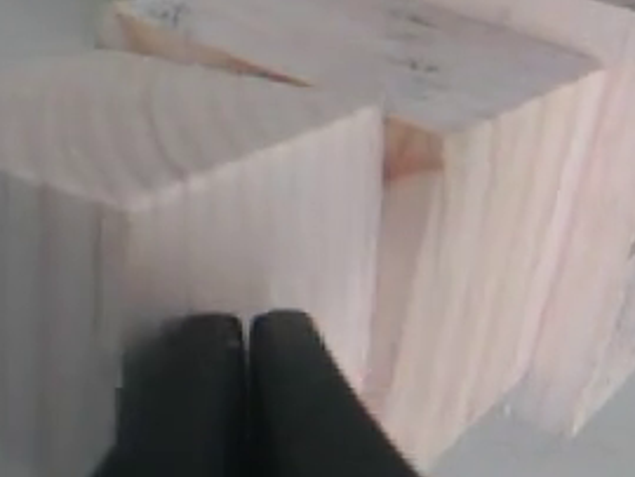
depth of the surface at 130,405
No need to be exact. Reply in plain English. About 12 centimeters.
Which is nearer to the camera, would you say: the surface at 405,435 or the surface at 198,224? Reply in plain English. the surface at 198,224
Distance from camera to the surface at 290,24 minus distance to the surface at 90,156: what is it? No need to be exact. Reply in plain English. Estimated 6 centimeters.
the depth at the surface at 473,38? No need to be exact. Reply in plain English. It's about 19 centimeters away.
Work out how far the surface at 74,226 is from the camera's viewpoint. No need to be exact. Reply in plain English. About 11 centimeters from the camera.
how far away is the surface at 405,435 from the surface at 473,38
No need to be exact. Reply in plain English. Looks like 7 centimeters.
